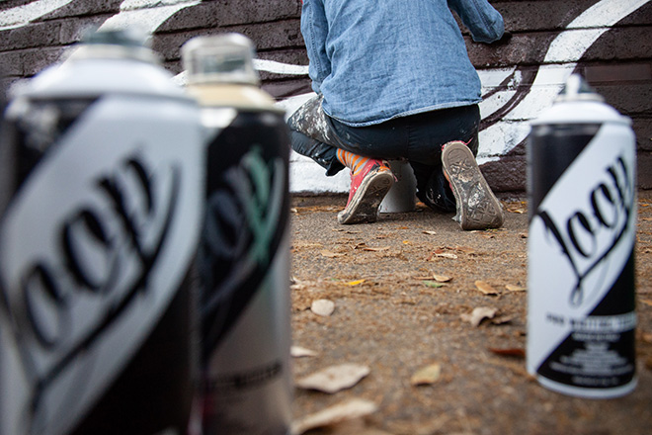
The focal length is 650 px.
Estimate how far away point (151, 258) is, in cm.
62.4
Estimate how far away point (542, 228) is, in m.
0.774
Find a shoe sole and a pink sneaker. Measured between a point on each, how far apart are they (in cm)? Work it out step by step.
Shoe sole: at (470, 190), depth ~ 172.8 cm
Pink sneaker: at (366, 193), depth ~ 184.8 cm
Difference across the image ~ 26.9 cm
Depth difference = 184.8 - 172.8 = 12.0 cm
Straight-line distance = sqrt(difference across the image**2 + depth difference**2) = sqrt(26.9**2 + 12.0**2) = 29.5 cm
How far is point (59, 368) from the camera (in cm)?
60.7
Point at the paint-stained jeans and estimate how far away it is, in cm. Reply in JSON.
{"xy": [390, 143], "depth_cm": 177.6}
